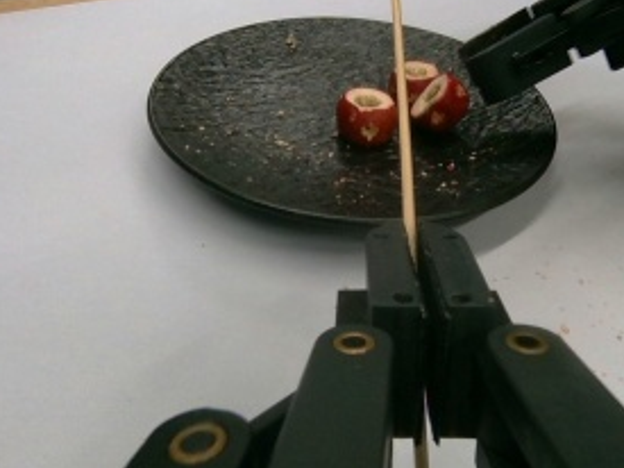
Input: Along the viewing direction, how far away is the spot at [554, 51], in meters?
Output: 0.207 meters.
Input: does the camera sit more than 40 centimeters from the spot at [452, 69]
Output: No.
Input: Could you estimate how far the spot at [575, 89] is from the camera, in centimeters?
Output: 32.2 centimeters.
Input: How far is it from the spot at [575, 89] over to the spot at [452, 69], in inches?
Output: 3.8 inches.
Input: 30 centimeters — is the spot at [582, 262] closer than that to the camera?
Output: Yes.
